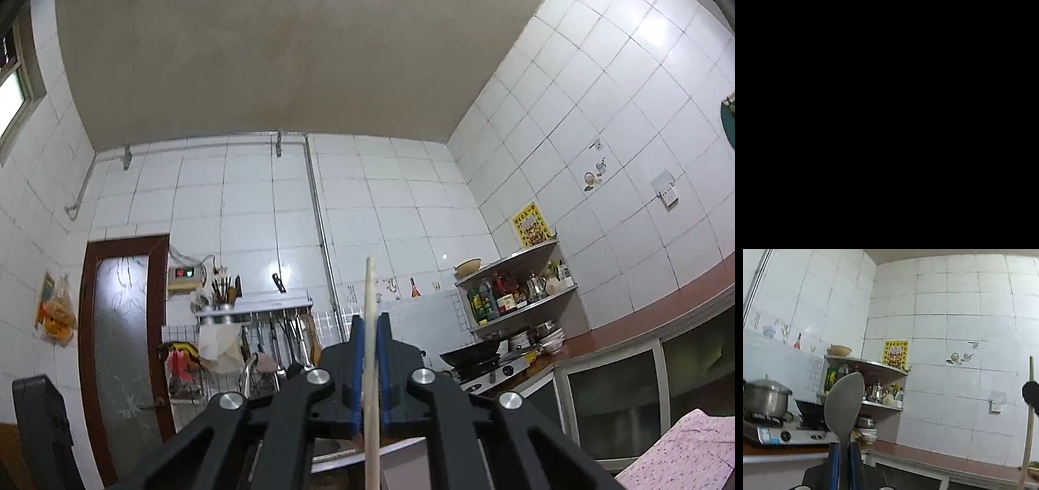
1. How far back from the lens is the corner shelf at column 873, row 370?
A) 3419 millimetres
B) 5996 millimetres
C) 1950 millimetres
C)
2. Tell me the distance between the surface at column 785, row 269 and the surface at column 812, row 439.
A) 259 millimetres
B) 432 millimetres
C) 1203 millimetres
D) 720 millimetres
C)
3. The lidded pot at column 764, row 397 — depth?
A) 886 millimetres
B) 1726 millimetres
A)
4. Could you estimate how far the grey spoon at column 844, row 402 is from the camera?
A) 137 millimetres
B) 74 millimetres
A)
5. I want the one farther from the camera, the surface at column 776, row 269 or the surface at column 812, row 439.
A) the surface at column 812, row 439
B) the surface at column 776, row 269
B)
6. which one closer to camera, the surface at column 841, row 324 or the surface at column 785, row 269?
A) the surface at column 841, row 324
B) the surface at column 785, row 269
B)
